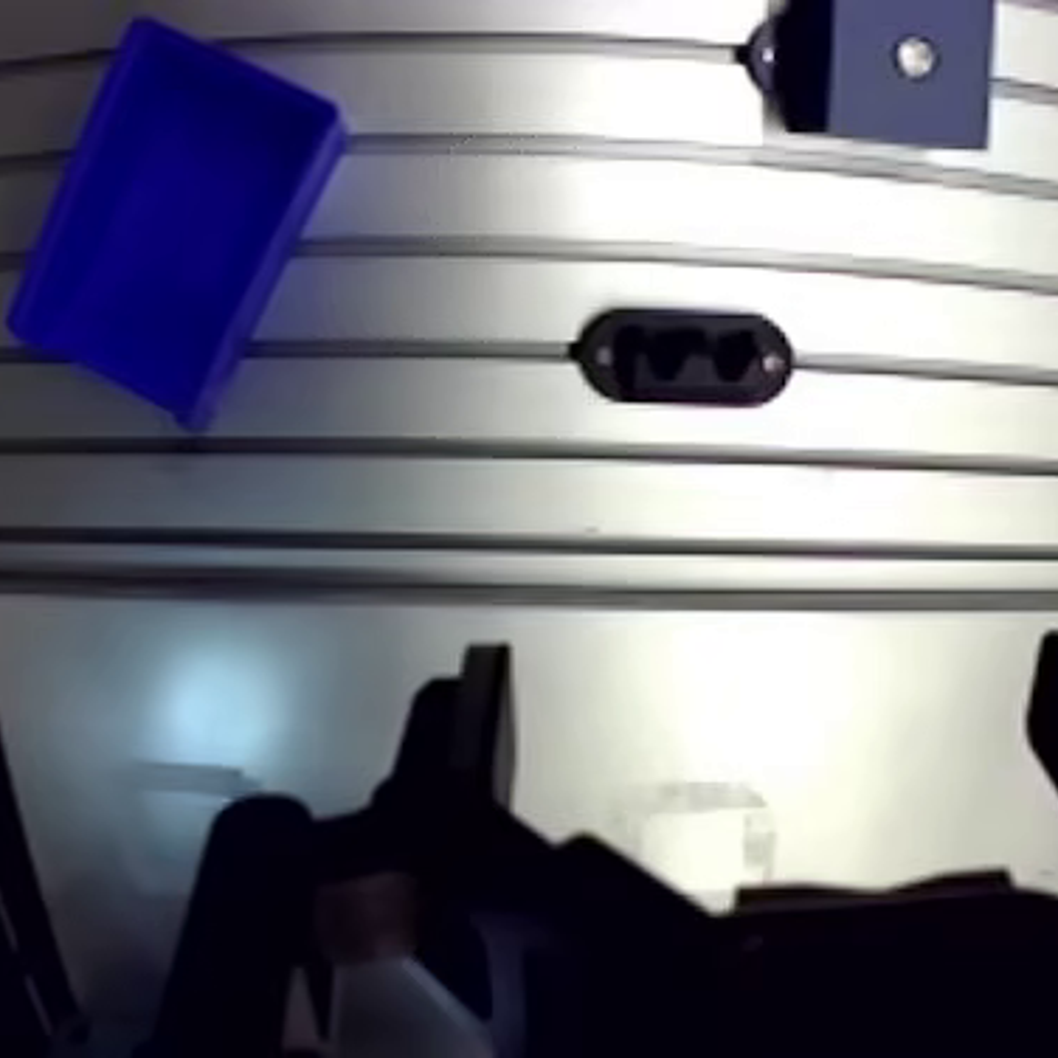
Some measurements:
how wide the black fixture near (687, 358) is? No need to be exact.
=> Around 46 mm, I'd say.
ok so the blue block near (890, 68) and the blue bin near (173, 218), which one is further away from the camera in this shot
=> The blue bin is further away.
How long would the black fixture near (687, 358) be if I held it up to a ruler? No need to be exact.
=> 110 mm or so.
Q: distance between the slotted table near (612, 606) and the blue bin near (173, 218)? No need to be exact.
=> It's about 296 mm.
